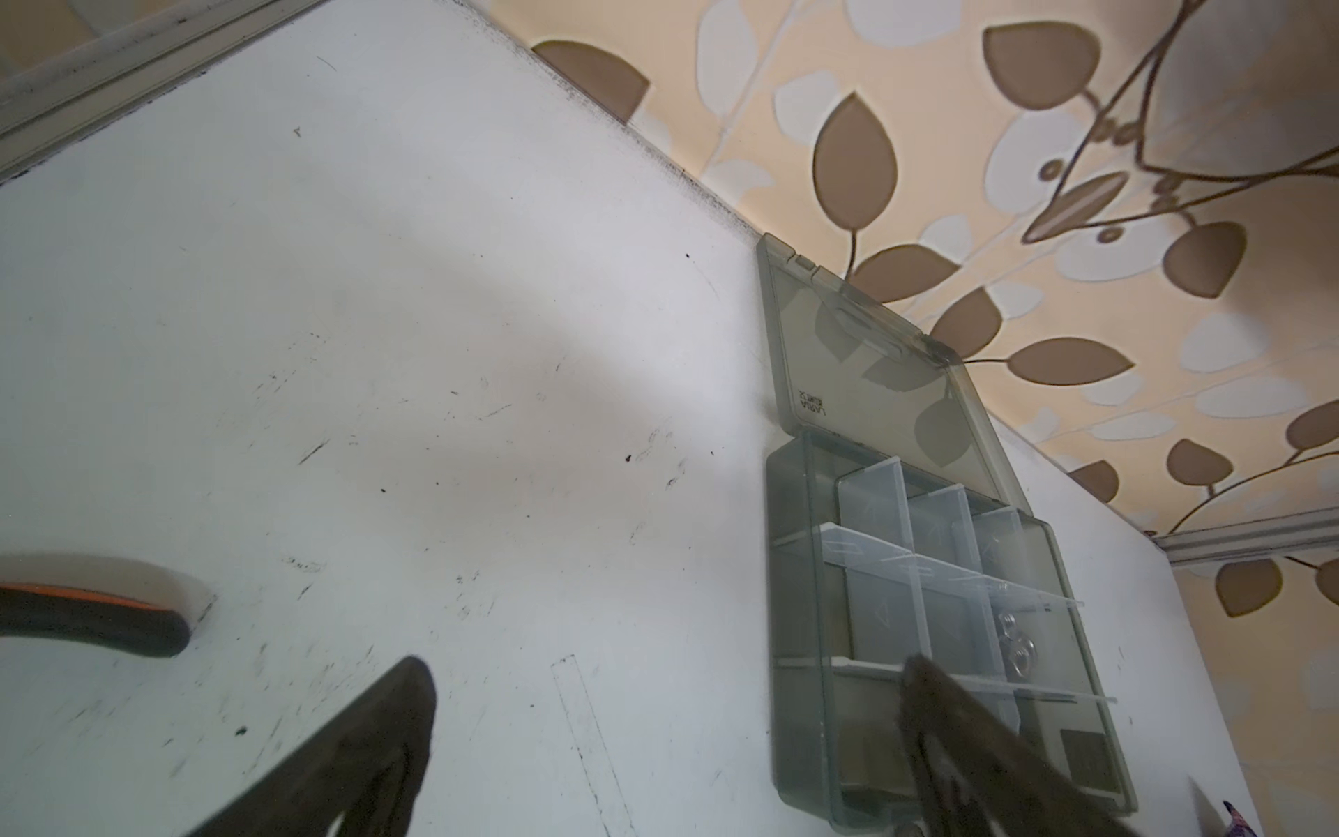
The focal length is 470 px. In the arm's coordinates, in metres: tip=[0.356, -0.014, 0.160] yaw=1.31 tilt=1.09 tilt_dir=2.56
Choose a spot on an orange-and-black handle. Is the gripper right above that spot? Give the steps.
Orange-and-black handle: pixel (132, 626)
Where the gripper would land: (492, 695)
Offset right in the picture ≈ -0.119 m
Offset up in the picture ≈ 0.017 m
Picture right, in the arm's axes = (cos(yaw), sin(yaw)) = (cos(1.31), sin(1.31)) = (0.258, 0.966)
Picture up, in the arm's axes = (-sin(yaw), cos(yaw)) = (-0.966, 0.258)
Move = offset right × picture right + offset up × picture up = -0.119 × (0.258, 0.966) + 0.017 × (-0.966, 0.258) = (-0.047, -0.111) m
New position = tip + move = (0.356, -0.014) + (-0.047, -0.111) = (0.309, -0.125) m
Distance to move = √((-0.047)² + (-0.111)²) = 0.121 m
Lined up (within 0.02 m)? 0.121 ≥ 0.02, so no
